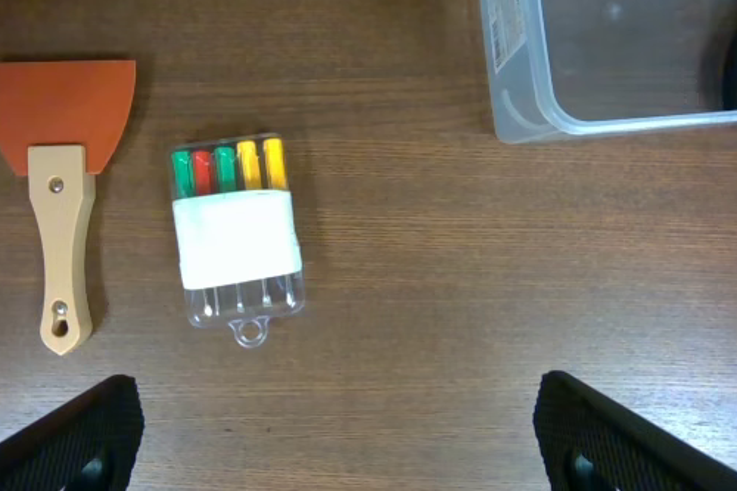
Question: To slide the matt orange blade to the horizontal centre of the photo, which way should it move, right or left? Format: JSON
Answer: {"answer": "right"}

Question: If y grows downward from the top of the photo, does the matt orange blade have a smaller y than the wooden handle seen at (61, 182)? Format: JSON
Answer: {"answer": "yes"}

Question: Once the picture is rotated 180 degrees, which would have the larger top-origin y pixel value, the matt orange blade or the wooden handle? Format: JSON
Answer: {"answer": "the matt orange blade"}

